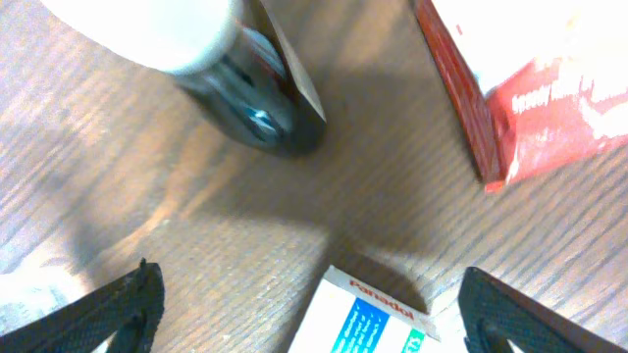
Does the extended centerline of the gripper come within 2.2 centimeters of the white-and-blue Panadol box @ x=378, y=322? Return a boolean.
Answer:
false
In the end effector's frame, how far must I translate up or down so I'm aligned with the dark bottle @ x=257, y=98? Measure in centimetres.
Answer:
5.4 up
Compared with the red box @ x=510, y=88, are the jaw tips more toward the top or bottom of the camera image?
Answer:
bottom
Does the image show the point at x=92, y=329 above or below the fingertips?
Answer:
below
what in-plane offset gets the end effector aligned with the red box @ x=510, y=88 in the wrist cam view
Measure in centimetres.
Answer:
6.8 to the right, 5.3 up
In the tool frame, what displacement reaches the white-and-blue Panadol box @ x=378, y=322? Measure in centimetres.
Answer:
2.5 to the right, 2.8 down, 1.4 forward
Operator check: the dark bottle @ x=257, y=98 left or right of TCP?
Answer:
left
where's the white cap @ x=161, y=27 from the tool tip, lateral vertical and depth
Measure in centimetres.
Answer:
2.6 to the left, 7.2 up, 1.0 back
